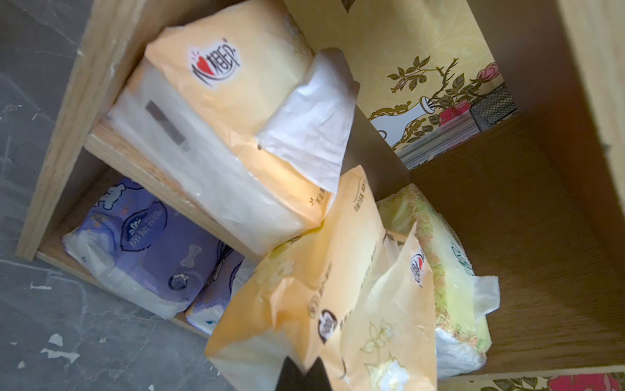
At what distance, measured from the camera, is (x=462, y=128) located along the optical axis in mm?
726

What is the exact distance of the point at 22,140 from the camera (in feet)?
0.771

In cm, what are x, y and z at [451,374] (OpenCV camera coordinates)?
(11.4, 13.8, 23.7)

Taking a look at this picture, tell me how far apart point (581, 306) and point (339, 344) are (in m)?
0.226

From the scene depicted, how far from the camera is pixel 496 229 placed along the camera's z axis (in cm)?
29.5

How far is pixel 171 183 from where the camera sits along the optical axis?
0.441ft

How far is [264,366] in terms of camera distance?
0.295ft

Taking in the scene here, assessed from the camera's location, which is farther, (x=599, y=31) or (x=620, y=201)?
(x=620, y=201)

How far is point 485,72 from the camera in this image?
2.112 ft

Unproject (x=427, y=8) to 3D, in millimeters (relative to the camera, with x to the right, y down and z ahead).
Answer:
(197, -300, 521)

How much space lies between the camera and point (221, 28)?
124 mm

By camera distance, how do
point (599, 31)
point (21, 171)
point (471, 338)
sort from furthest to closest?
point (21, 171), point (471, 338), point (599, 31)

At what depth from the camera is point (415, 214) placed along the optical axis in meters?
0.231

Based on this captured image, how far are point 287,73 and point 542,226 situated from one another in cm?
26.2

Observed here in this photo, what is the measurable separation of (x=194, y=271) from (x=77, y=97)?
16.2 cm

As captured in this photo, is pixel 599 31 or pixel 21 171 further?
pixel 21 171

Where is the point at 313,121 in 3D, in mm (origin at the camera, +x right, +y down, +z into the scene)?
(0, -35, 149)

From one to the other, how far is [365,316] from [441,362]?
0.141 m

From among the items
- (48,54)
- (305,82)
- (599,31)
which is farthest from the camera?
(48,54)

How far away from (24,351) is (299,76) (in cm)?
25.5

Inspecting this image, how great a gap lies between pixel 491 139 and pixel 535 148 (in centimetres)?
5.4

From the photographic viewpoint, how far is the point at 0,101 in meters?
0.235
